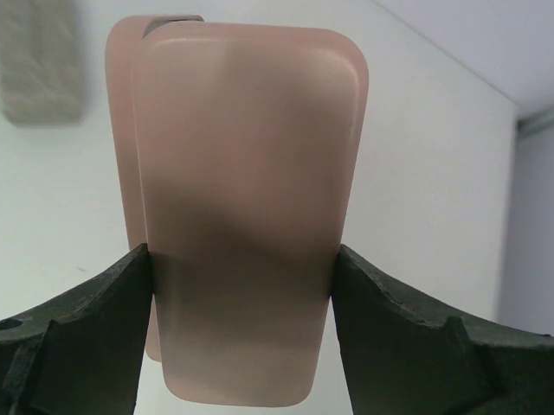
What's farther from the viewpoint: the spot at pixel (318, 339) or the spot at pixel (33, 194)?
The spot at pixel (33, 194)
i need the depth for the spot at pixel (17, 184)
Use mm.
322 millimetres
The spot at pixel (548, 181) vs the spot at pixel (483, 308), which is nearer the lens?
The spot at pixel (483, 308)
